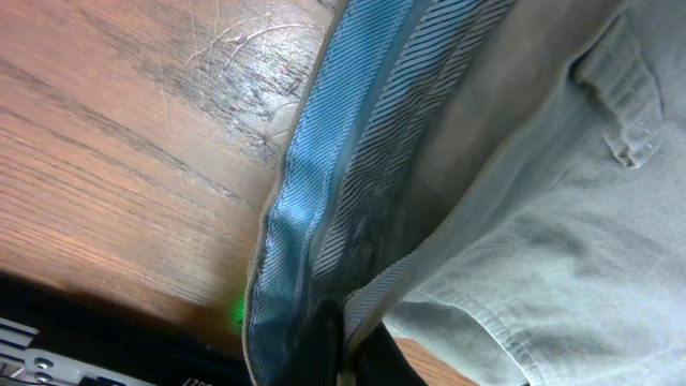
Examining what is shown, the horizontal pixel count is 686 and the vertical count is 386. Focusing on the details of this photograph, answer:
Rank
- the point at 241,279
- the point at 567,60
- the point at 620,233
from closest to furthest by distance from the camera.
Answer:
the point at 567,60 → the point at 620,233 → the point at 241,279

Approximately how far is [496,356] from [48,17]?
239 mm

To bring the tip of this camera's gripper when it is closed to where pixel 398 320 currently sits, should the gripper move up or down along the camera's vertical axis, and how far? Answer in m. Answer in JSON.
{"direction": "down", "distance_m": 0.029}

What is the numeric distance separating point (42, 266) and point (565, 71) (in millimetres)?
249

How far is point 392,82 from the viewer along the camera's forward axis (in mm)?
105

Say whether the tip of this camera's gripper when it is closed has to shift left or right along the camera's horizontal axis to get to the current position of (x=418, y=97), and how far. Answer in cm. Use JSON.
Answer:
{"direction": "right", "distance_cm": 2.4}

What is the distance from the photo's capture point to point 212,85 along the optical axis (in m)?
0.113

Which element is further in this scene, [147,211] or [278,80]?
[147,211]

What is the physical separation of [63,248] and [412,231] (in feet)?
0.552

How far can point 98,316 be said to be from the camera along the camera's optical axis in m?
0.202

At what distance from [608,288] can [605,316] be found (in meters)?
0.022

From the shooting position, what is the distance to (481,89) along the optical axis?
10.9cm

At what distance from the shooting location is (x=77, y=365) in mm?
183

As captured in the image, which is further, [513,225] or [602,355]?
[602,355]

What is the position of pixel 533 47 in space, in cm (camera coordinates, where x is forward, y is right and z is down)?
(10.1, 5.5, -4.3)

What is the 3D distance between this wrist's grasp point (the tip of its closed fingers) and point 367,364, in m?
0.035

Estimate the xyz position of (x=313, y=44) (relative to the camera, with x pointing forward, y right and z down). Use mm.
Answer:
(103, -10, -44)

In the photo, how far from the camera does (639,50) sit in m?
0.099

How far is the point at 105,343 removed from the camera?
7.61 inches

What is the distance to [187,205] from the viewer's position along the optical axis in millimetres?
146

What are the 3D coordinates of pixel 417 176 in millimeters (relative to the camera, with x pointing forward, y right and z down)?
(128, 26, -6)

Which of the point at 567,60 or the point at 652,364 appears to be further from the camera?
the point at 652,364

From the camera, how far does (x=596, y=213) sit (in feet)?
0.435

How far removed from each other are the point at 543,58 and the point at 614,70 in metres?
0.021

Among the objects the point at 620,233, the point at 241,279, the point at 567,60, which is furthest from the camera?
the point at 241,279

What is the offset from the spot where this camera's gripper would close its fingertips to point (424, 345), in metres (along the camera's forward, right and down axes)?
(0.092, 0.044, 0.049)
